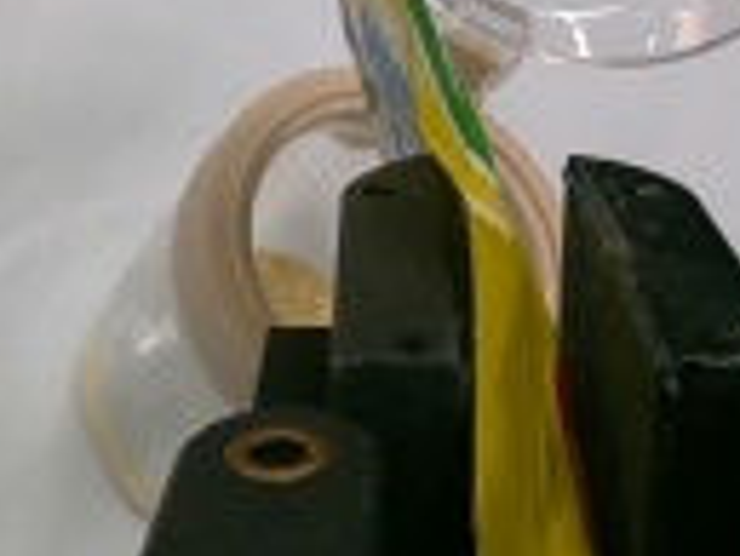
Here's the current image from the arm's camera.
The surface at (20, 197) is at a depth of 12 inches.
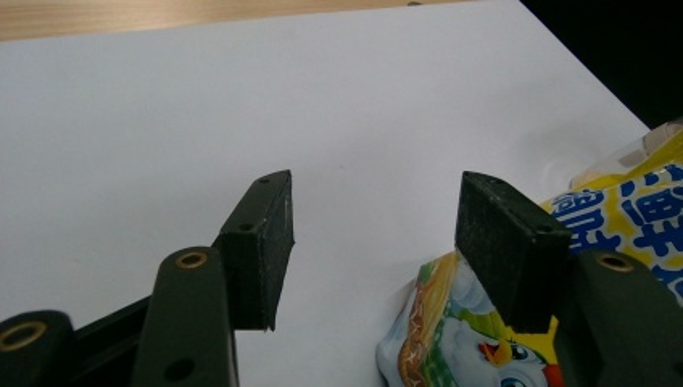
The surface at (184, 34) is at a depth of 11 inches.
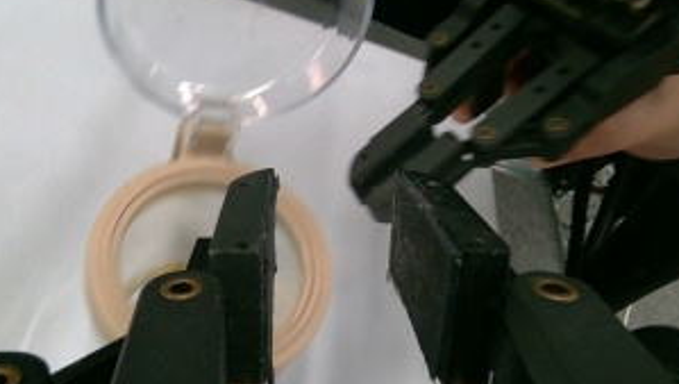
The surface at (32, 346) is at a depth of 8 inches.
